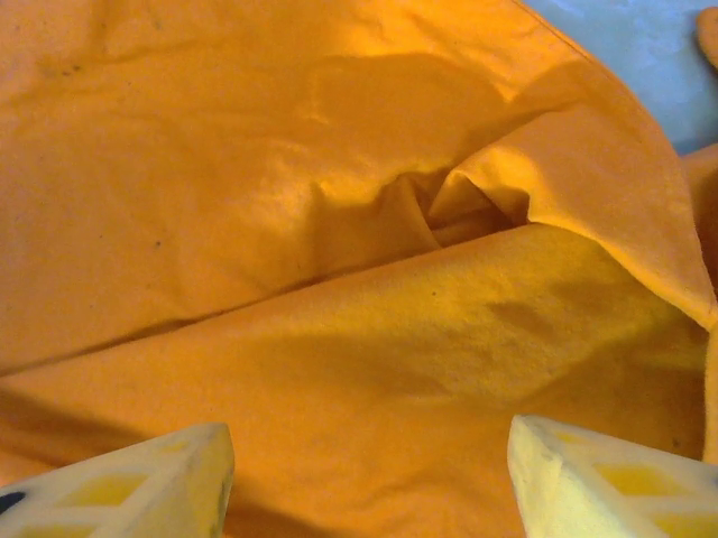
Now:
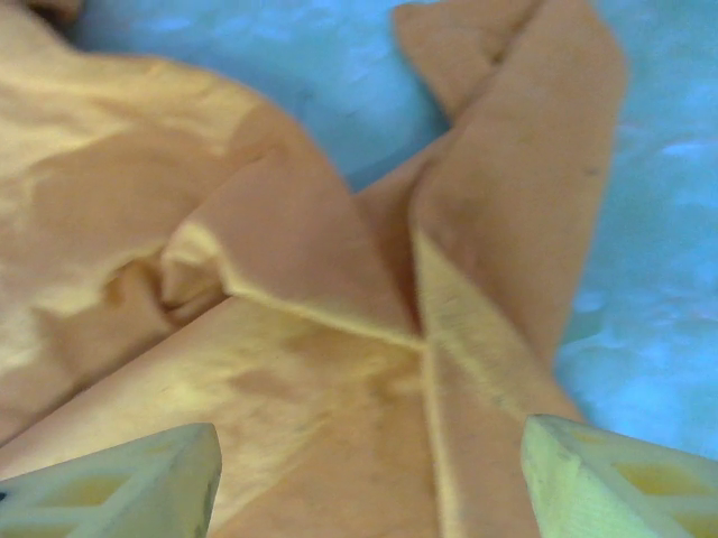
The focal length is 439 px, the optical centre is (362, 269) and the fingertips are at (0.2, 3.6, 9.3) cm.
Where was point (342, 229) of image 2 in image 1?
[668, 188]
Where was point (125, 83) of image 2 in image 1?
[451, 4]
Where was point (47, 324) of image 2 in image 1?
[317, 206]
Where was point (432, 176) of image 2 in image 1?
out of view
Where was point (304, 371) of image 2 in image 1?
[565, 317]
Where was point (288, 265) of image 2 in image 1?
[608, 207]
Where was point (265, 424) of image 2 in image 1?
[517, 356]
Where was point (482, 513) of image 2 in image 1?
out of view
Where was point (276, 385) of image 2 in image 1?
[535, 322]
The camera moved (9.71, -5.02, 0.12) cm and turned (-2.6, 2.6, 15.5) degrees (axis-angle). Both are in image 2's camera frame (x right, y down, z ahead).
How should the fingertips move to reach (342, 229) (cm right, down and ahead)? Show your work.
In image 1: (668, 188)
Lens distortion: small
Corrected for the turn = (668, 188) rotated by (2.6, -2.6, -15.5) degrees = (609, 95)
Parallax in x = 609 - 342 = 267 px
Pixels from centre = 609 - 362 = 247 px
Depth = (focal length * move right - pixels from centre * move ahead) / parallax = (439 * 9.71 - 247 * 0.12) / 267 = (4262.69 - 29.64) / 267 = 4233.05 / 267 = 15.9 cm
Right of the camera = (x - centre x) * depth / focal length = (342 - 362) * 15.9 / 439 = -0.7 cm
Down from the camera = (y - centre y) * depth / focal length = (229 - 269) * 15.9 / 439 = -1.4 cm
Offset = (right, down, depth) - fingertips = (-0.7, -1.4, 15.9) - (0.2, 3.6, 9.3) = (-0.9, -5.0, 6.6) cm
Is that point where the fingertips would close? no
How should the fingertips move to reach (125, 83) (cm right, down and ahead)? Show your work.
In image 1: (451, 4)
Lens distortion: small
Corrected for the turn = (451, 4) rotated by (2.6, -2.6, -15.5) degrees = (355, -35)
Parallax in x = 355 - 125 = 230 px
Pixels from centre = 355 - 362 = -7 px
Depth = (focal length * move right - pixels from centre * move ahead) / parallax = (439 * 9.71 - (-7) * 0.12) / 230 = (4262.69 - (-0.84)) / 230 = 4263.53 / 230 = 18.5 cm
Right of the camera ≈ -10.1 cm
Down from the camera ≈ -8.0 cm
Offset = (right, down, depth) - fingertips = (-10.1, -8.0, 18.5) - (0.2, 3.6, 9.3) = (-10.3, -11.6, 9.2) cm
Is that point where the fingertips would close? no
